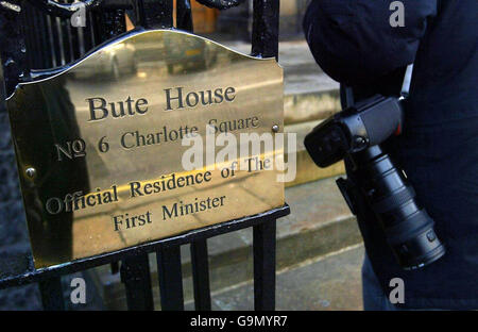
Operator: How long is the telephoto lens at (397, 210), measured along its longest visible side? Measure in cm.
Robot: About 18.7 centimeters
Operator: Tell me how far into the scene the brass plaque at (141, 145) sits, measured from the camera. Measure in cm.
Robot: About 84.1 centimeters
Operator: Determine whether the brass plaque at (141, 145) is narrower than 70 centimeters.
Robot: Yep
